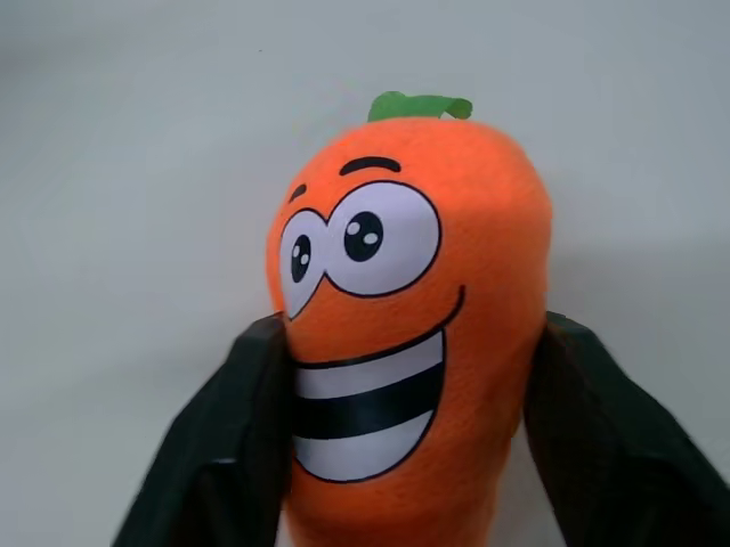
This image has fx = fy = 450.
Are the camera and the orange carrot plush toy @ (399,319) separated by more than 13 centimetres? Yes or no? no
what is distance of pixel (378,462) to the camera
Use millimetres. about 72 millimetres
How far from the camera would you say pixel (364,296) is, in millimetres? about 75 millimetres
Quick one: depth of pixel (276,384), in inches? about 3.0 inches
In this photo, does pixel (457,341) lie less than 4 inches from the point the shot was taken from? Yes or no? yes
